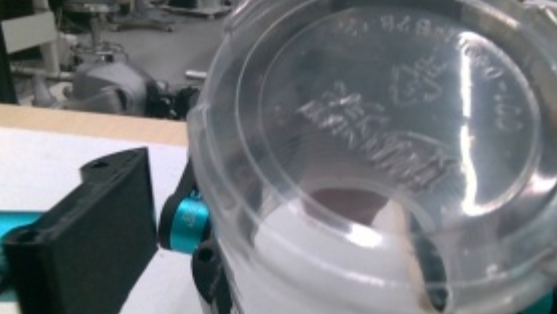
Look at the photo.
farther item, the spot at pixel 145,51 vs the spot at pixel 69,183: the spot at pixel 145,51
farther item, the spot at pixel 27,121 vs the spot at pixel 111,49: the spot at pixel 111,49
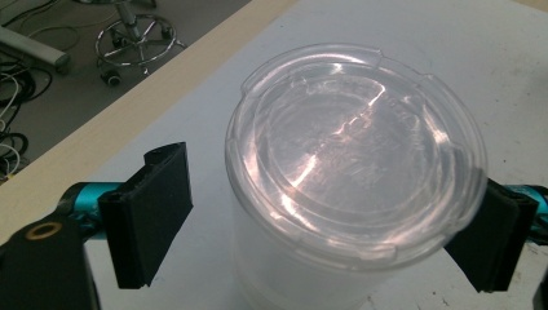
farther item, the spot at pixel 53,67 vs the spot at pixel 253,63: the spot at pixel 53,67
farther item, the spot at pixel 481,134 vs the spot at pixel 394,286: the spot at pixel 481,134
